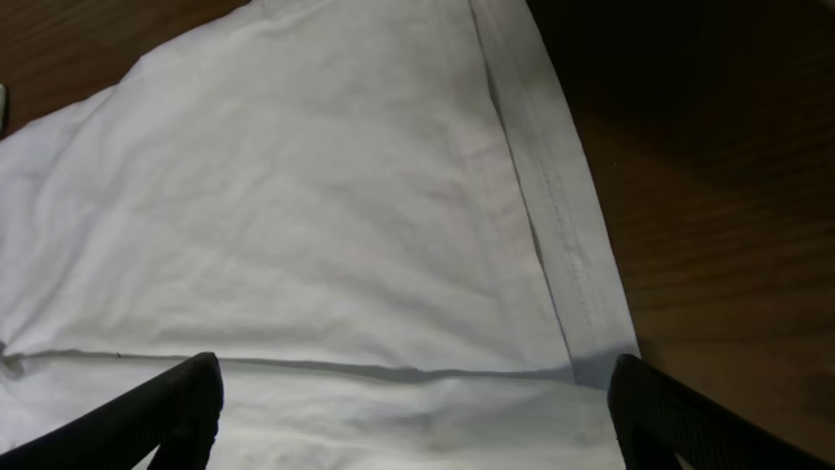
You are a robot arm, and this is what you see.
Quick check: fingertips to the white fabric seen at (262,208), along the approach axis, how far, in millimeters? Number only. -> 153
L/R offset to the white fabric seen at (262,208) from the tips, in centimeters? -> left by 8.7
